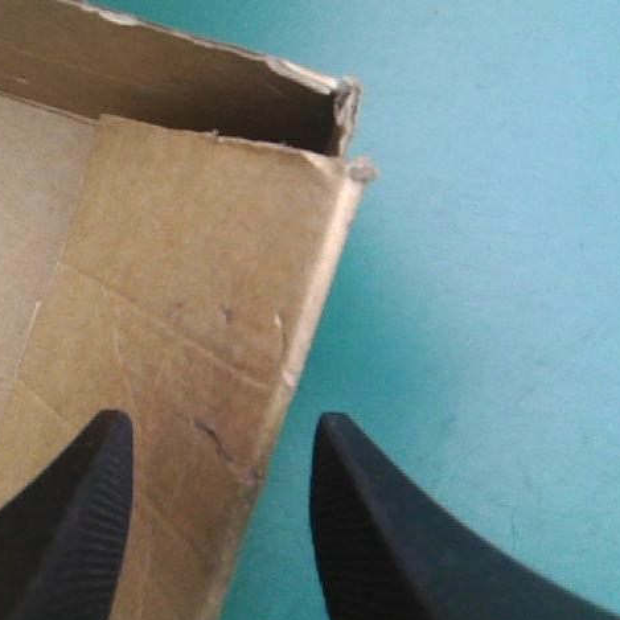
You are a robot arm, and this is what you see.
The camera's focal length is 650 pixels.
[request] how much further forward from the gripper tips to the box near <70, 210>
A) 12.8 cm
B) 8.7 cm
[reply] A) 12.8 cm
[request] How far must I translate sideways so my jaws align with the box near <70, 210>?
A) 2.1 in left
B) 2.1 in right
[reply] A) 2.1 in left
